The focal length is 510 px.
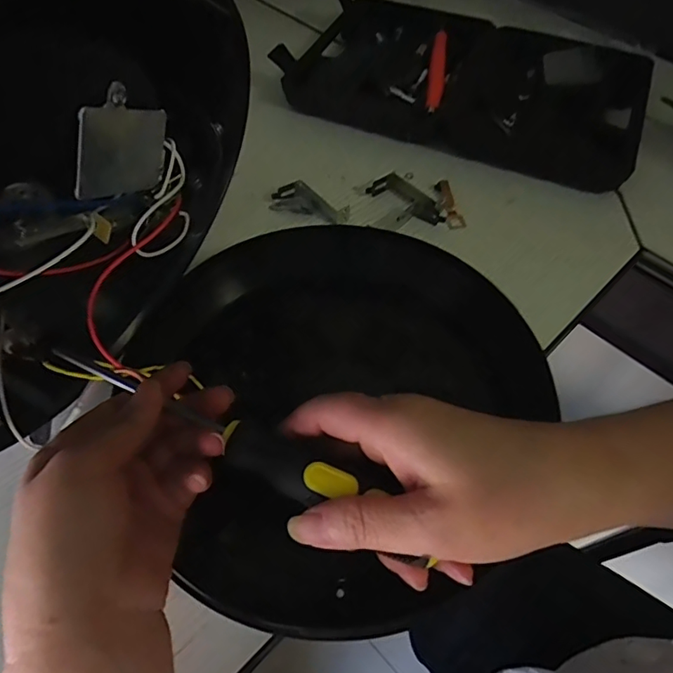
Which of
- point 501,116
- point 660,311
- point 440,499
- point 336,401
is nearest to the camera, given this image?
point 440,499

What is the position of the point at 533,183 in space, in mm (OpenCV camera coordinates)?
(175, -136, 451)

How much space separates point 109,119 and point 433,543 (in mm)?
232

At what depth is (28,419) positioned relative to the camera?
316mm

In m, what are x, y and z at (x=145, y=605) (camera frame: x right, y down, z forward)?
(-0.074, 0.104, 0.197)

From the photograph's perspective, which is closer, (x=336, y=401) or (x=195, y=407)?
(x=336, y=401)

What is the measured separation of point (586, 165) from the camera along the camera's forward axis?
1.538ft

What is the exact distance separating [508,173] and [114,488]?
410mm

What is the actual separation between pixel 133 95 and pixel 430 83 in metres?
0.365

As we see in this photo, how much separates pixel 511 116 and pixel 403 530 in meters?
0.451

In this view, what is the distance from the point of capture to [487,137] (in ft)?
1.595

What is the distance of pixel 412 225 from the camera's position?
0.444 meters

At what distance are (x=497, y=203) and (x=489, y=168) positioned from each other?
38 millimetres

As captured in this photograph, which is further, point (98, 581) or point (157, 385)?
point (157, 385)

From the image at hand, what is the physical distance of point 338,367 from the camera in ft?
1.158

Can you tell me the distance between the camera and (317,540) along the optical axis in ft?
0.654

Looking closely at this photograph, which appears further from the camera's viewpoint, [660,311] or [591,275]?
[660,311]

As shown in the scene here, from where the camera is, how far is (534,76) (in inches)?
21.33

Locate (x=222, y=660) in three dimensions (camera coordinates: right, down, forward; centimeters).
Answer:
(-6.1, 17.2, 27.1)

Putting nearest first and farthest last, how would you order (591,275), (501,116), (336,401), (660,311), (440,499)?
(440,499) → (336,401) → (591,275) → (660,311) → (501,116)

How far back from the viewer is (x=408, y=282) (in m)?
0.365

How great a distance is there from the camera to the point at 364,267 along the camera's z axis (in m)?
0.367

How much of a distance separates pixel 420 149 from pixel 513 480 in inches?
14.87
